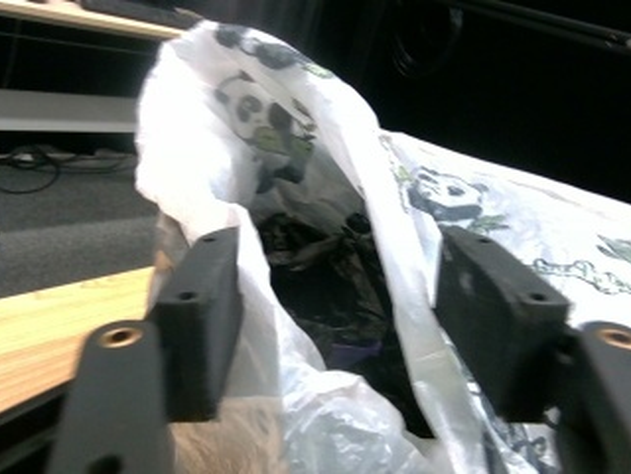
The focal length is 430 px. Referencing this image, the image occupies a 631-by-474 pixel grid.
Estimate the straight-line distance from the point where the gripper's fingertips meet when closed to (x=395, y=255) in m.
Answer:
0.022

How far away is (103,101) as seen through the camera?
1.663m

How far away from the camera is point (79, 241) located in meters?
1.461

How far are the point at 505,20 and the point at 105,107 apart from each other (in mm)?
1443

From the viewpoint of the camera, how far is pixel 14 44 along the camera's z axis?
4.936 feet

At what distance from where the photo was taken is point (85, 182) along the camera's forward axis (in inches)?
70.18

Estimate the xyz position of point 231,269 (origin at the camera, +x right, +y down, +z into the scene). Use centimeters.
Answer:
(-1.8, 0.7, 9.1)

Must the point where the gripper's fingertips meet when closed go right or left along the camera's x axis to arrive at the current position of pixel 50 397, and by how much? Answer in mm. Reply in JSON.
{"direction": "left", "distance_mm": 46}

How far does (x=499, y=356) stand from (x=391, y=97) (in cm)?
144.7

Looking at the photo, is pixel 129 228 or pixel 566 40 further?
pixel 129 228

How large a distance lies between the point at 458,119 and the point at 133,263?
45.23 inches

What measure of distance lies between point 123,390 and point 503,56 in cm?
129.0

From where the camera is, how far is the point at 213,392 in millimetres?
77

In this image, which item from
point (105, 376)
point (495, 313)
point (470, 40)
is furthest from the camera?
point (470, 40)

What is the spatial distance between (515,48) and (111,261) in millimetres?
1369

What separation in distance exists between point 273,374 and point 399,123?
1.406 meters

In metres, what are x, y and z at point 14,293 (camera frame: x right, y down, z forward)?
(-0.872, 0.163, 1.198)

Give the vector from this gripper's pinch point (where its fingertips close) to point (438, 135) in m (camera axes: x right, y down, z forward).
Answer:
(0.365, -0.314, 1.193)

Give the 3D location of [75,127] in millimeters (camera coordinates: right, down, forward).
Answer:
(-937, -427, 1629)

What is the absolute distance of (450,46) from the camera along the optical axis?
1.245 metres

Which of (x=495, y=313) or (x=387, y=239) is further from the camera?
(x=387, y=239)

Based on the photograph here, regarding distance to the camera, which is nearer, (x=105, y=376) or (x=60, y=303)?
(x=105, y=376)

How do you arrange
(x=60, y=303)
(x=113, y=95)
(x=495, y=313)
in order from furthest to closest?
1. (x=113, y=95)
2. (x=60, y=303)
3. (x=495, y=313)

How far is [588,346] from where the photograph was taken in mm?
67

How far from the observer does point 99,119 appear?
66.02 inches

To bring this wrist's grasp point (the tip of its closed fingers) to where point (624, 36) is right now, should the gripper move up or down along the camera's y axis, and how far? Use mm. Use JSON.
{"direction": "up", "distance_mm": 425}

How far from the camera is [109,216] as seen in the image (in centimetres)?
163.4
